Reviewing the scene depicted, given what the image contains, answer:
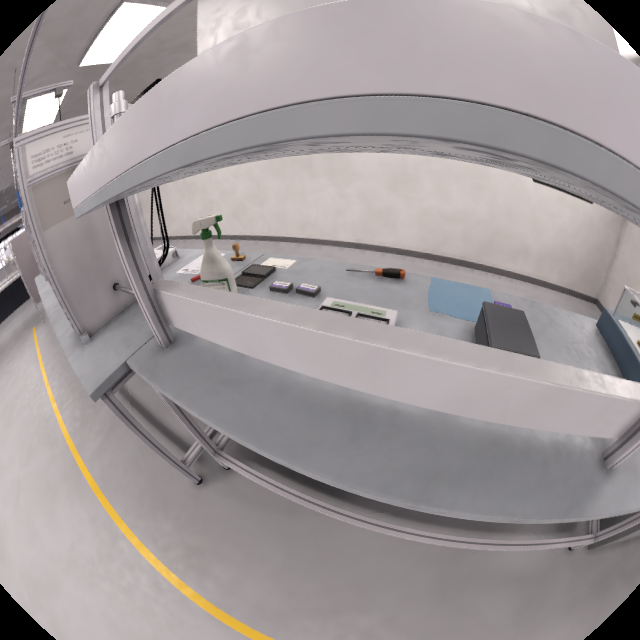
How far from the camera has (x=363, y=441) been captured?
0.365 m

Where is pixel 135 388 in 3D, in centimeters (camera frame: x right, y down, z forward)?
(-128.4, 47.7, 136.4)

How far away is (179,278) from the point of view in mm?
928

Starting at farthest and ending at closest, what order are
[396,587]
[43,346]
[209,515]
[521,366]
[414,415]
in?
[43,346], [209,515], [396,587], [414,415], [521,366]

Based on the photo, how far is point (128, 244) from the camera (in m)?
0.413

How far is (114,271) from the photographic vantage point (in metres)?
0.691

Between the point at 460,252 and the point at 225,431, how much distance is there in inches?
114.28

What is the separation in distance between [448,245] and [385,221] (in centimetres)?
78.1

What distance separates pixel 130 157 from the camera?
0.148 meters

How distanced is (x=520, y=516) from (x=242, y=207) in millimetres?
3998

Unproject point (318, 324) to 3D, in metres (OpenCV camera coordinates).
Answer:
(-0.002, 0.006, 0.358)

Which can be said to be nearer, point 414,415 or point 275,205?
point 414,415

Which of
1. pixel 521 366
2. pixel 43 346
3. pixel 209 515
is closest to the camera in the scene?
pixel 521 366

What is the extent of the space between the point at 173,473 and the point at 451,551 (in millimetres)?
1305

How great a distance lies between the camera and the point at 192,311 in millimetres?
472

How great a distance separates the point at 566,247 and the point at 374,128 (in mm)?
3311

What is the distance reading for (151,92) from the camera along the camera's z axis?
10.2 cm

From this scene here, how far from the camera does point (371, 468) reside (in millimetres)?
326

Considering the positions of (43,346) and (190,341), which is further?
(43,346)

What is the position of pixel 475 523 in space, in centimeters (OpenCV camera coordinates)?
(65.7, 85.9, 65.7)

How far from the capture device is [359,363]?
349mm

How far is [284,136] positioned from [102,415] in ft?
6.380

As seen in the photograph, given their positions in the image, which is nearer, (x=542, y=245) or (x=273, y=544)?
(x=273, y=544)
